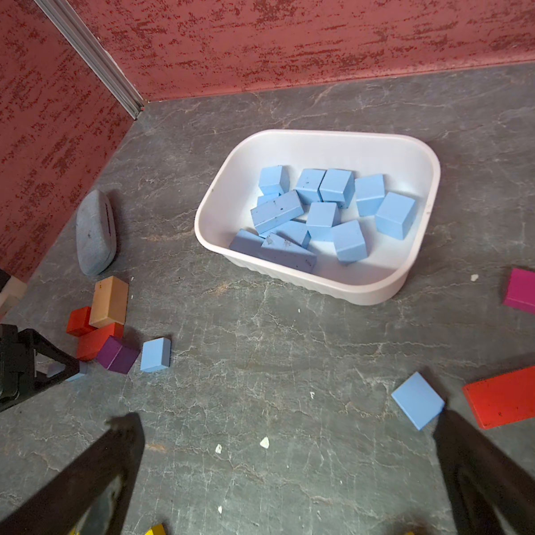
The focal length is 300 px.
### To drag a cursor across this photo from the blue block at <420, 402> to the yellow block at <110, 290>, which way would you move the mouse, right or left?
left

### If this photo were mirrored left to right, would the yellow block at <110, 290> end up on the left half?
no

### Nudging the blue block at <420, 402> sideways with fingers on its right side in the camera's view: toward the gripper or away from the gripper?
toward the gripper

